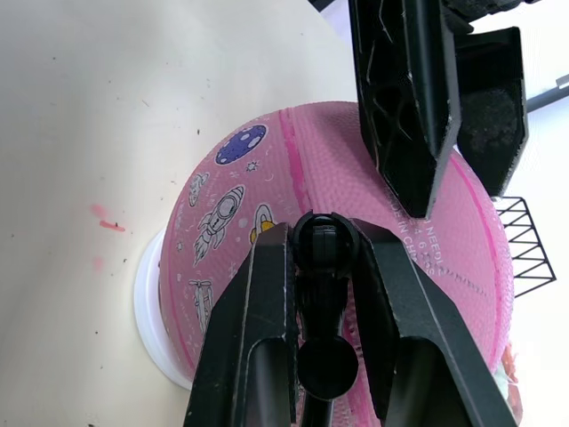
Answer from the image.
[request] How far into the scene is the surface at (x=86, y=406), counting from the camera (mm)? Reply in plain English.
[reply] The surface at (x=86, y=406) sits 160 millimetres from the camera.
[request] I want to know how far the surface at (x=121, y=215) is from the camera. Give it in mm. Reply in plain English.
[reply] The distance from the camera to the surface at (x=121, y=215) is 206 millimetres.
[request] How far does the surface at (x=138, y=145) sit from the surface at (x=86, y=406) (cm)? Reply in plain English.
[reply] As the crow flies, the surface at (x=86, y=406) to the surface at (x=138, y=145) is 15 centimetres.
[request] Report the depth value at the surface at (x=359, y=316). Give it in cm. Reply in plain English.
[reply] The range from the camera to the surface at (x=359, y=316) is 8 centimetres.
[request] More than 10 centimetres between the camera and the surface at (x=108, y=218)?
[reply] Yes
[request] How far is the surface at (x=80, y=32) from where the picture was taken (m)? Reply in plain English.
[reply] The distance from the camera to the surface at (x=80, y=32) is 0.23 metres.
